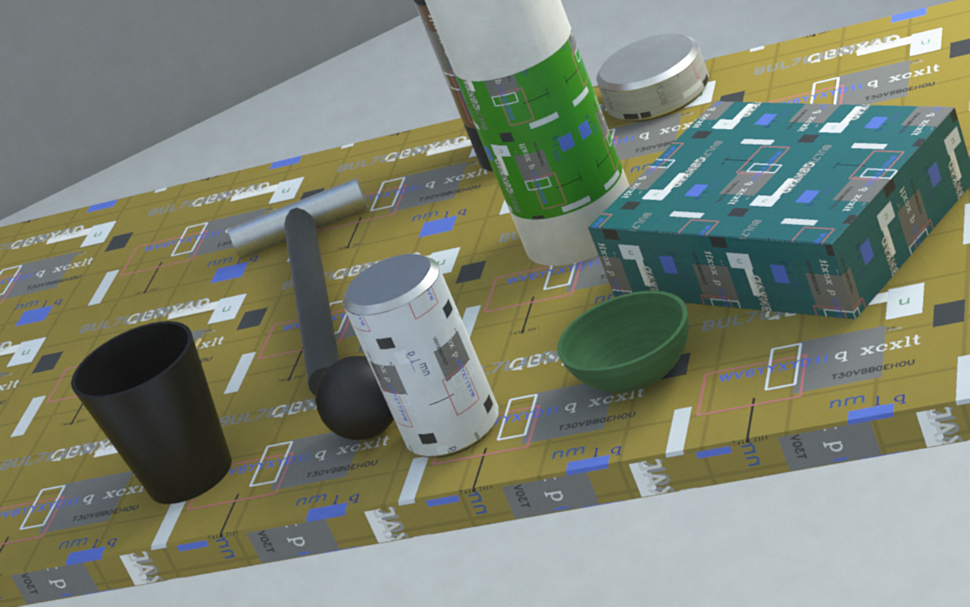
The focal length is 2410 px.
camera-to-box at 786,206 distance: 1.6 metres.
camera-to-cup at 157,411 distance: 1.6 metres.
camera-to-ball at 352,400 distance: 1.6 metres.
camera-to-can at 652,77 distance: 1.9 metres.
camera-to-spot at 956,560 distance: 2.5 metres.
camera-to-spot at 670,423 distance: 1.5 metres.
